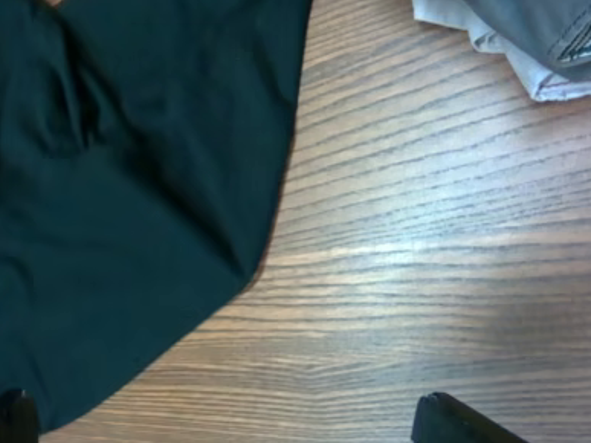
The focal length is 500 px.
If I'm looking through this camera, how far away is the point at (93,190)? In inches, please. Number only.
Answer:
15
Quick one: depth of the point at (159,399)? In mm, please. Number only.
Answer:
367
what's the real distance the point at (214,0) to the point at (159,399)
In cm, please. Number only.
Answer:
30
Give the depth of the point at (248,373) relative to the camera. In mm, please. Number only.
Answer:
342
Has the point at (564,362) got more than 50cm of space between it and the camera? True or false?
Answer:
false
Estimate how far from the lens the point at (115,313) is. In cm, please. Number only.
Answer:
37
